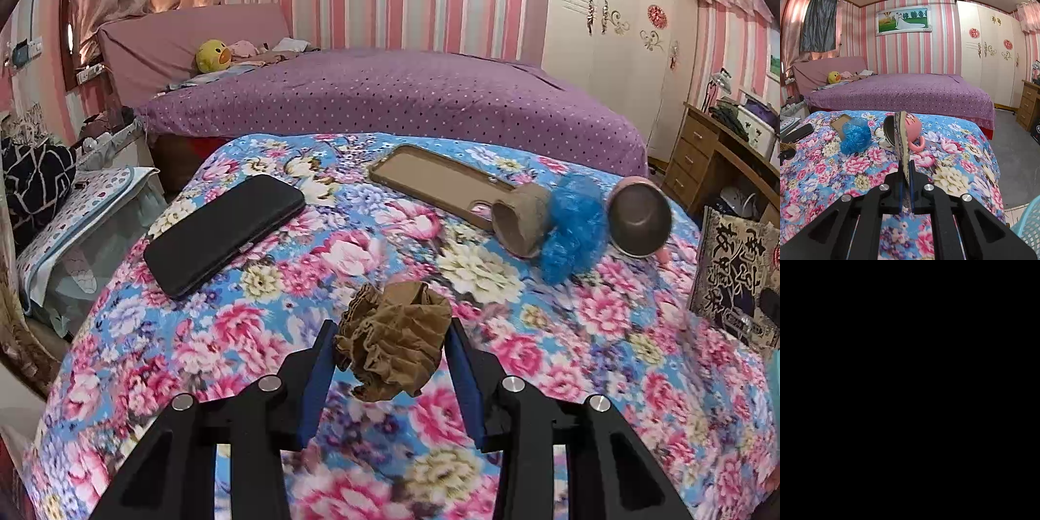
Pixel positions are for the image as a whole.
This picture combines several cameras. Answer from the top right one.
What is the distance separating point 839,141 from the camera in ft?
1.02

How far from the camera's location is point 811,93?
1.20 metres

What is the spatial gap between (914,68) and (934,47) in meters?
0.70

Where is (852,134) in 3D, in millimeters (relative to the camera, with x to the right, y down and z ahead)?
(-129, 10, 257)

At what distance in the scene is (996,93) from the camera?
6.331 ft

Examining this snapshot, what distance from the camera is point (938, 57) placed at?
94.17 inches

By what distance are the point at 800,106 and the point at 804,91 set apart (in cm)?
30.8

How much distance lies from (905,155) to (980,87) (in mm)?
2439

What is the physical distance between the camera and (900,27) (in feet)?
6.97

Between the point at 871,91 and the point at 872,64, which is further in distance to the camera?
the point at 872,64

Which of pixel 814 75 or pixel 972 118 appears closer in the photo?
pixel 972 118

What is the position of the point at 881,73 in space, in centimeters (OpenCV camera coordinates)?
(-69.2, -141.6, 280.2)

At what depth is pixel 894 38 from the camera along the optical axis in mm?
2305

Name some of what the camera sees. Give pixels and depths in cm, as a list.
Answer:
- wrapper [903, 140]: 10.0 cm
- blue bag [855, 135]: 25.8 cm
- flowered cloth [955, 169]: 21.1 cm
- pink cup [912, 128]: 27.0 cm

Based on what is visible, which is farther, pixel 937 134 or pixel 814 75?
pixel 814 75

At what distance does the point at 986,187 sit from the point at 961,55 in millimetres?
2282

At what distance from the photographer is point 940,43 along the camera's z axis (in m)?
2.21

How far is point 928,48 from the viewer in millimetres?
2311
